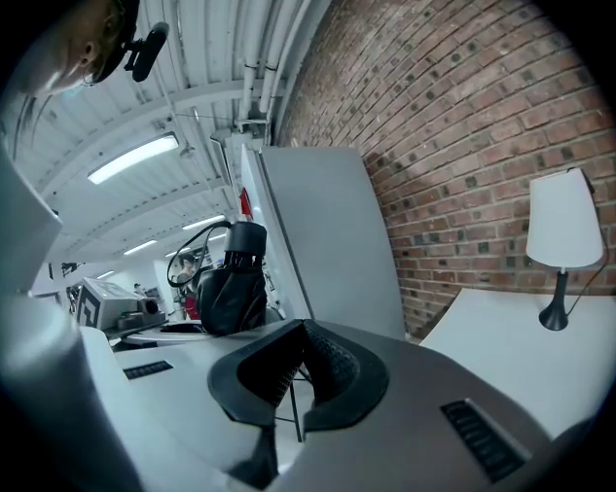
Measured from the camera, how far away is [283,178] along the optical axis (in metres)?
0.496

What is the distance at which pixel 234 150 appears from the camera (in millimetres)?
1571

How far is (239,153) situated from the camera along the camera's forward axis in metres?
1.655

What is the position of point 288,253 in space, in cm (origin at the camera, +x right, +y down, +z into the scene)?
(-6.5, 2.4, 48.2)

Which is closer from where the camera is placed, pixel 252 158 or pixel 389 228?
pixel 252 158

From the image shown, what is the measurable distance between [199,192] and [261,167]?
278.9 centimetres

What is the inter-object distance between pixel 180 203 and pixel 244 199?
3.400 metres

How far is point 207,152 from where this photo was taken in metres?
1.739

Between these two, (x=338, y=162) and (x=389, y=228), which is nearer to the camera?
(x=338, y=162)

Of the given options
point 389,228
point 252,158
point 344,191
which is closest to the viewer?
point 252,158

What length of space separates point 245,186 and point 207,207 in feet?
11.913

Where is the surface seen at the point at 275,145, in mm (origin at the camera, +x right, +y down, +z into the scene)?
(-436, -1372, 1748)

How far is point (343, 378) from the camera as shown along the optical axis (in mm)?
61

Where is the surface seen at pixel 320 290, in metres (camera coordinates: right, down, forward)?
(0.046, 0.160, 0.515)

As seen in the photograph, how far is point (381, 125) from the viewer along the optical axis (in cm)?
52.7

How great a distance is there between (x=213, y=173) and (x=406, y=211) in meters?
3.016

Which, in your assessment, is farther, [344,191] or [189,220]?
[189,220]

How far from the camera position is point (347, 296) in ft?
1.811

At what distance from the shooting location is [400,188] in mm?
582

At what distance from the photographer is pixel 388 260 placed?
64.8 cm

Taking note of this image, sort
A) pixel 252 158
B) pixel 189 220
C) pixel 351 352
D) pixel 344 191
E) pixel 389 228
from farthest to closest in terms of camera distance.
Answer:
pixel 189 220 > pixel 389 228 > pixel 344 191 > pixel 252 158 > pixel 351 352

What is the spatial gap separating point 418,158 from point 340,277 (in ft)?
1.907

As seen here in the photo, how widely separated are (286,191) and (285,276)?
29.7 centimetres
